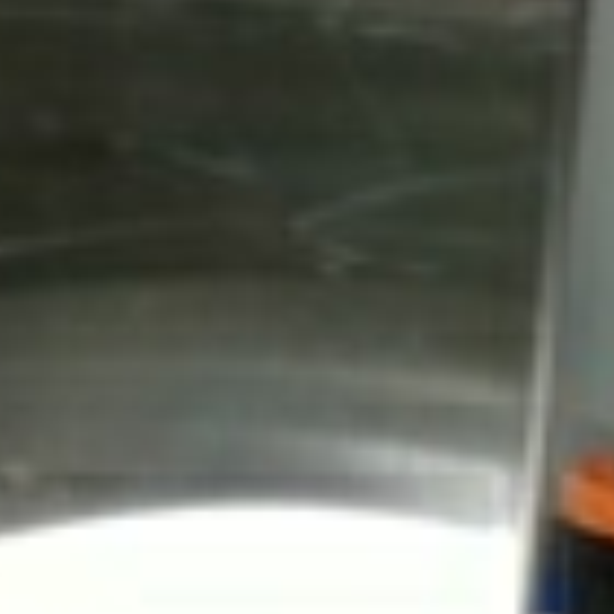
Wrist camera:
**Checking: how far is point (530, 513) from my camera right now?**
Looks like 5 inches.

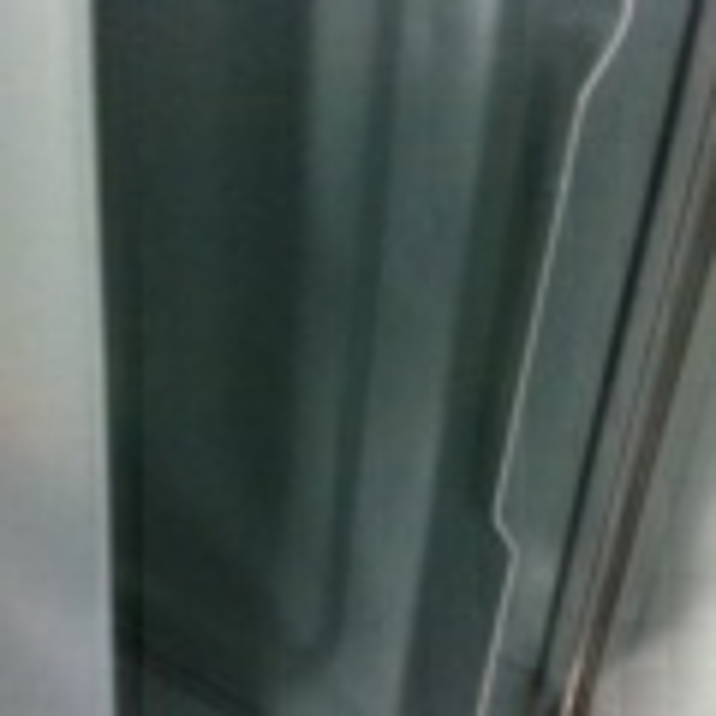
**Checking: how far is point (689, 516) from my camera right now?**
Looks like 10 inches.

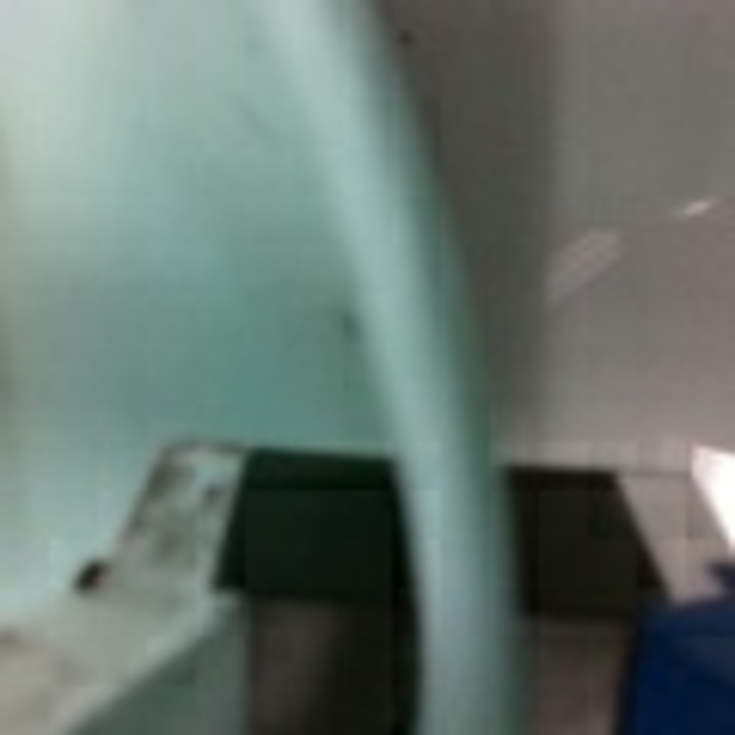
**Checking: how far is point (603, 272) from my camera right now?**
Looks like 7 inches.

